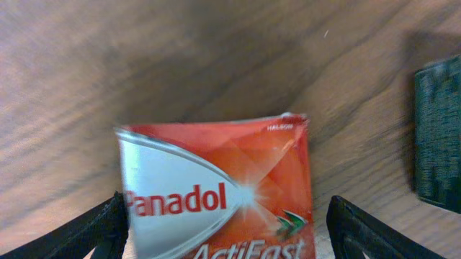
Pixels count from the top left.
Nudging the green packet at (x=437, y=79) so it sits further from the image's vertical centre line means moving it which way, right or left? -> right
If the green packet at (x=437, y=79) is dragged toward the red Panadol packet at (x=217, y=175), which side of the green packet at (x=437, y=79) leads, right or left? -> left
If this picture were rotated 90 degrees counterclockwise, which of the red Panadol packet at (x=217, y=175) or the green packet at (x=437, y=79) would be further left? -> the green packet
